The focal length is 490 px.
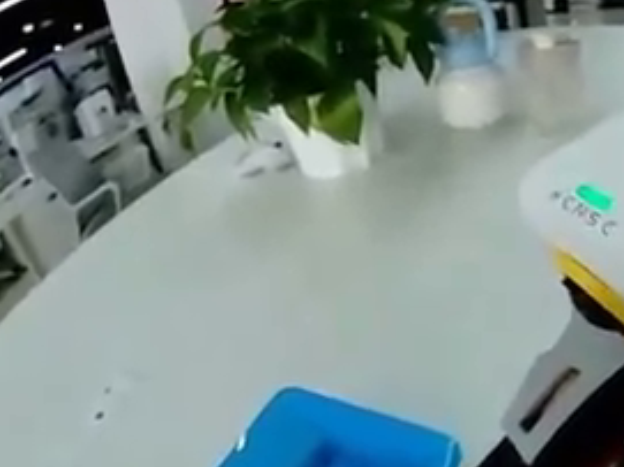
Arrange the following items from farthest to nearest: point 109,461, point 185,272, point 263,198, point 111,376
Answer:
point 263,198, point 185,272, point 111,376, point 109,461

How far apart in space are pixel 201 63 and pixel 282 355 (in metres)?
0.424

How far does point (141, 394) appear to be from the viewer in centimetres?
44.0

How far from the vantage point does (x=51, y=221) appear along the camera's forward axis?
7.383 feet

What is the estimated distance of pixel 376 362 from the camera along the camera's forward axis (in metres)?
0.356

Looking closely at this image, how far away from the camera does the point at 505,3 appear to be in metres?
1.657

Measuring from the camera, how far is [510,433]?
148 mm

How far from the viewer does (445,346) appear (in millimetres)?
342

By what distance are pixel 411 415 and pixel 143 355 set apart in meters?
0.322

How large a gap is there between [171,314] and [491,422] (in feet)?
1.294

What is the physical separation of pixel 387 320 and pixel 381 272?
0.237ft

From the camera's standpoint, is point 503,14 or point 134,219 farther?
point 503,14

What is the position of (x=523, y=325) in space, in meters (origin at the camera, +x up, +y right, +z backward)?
(-0.067, 0.155, -0.327)

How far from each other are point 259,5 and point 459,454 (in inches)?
22.33

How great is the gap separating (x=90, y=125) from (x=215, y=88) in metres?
2.958

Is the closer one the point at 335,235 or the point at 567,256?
the point at 567,256

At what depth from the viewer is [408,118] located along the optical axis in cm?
84.6

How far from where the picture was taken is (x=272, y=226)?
2.105 ft

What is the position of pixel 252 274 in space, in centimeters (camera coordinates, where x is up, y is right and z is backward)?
(-4.5, -6.9, -55.0)

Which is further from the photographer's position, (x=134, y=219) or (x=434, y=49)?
(x=134, y=219)

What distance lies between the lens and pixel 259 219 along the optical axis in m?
0.679

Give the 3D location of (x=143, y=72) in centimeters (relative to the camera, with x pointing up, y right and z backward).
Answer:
(112.1, -123.9, -315.1)

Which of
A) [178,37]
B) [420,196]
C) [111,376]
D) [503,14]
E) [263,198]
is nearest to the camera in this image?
[111,376]
